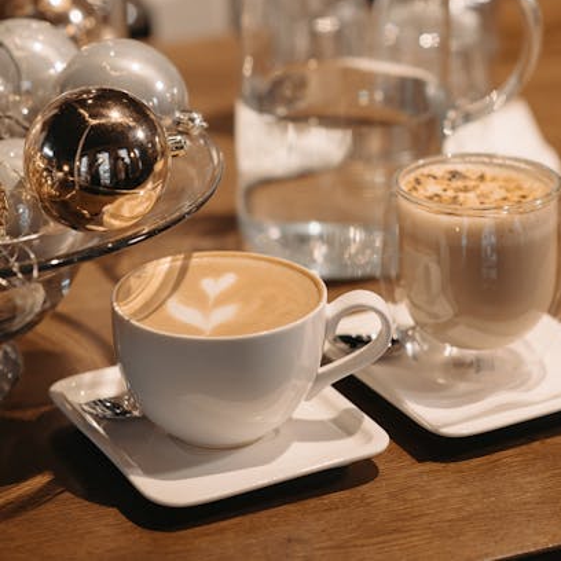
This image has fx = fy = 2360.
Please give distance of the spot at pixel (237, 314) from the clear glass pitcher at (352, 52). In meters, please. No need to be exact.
0.34
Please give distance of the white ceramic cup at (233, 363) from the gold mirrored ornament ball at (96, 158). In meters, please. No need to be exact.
0.12
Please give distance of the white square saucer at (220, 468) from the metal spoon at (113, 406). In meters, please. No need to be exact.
0.07
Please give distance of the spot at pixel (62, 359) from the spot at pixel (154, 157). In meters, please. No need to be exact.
0.20
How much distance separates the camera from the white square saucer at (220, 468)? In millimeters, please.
1098
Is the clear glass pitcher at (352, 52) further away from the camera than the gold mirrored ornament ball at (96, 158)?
Yep
